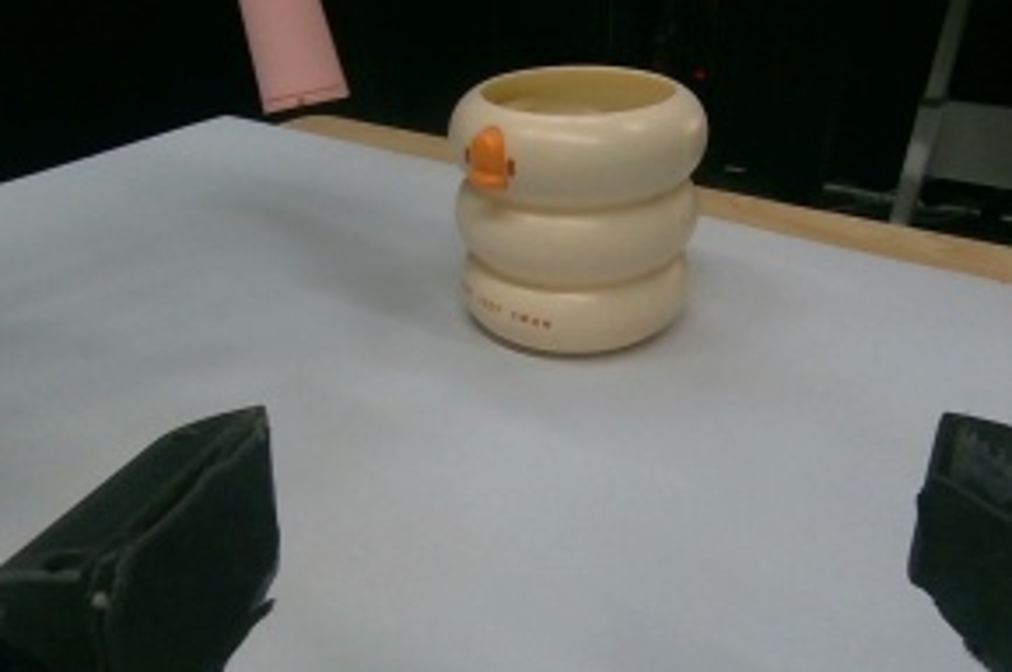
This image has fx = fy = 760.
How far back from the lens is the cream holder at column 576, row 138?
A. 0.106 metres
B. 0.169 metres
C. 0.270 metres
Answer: C
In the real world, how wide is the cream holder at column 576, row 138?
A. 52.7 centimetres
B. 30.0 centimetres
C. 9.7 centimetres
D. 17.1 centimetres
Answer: C
